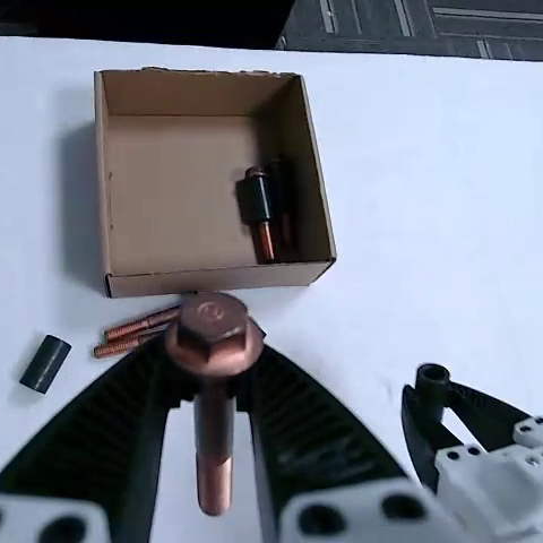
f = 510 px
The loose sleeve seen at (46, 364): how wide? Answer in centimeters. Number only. 1.9
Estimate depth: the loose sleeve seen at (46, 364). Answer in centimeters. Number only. 32.4
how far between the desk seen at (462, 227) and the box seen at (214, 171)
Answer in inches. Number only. 8.5
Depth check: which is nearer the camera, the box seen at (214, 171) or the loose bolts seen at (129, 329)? loose bolts
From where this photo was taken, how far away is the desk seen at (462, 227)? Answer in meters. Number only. 0.435
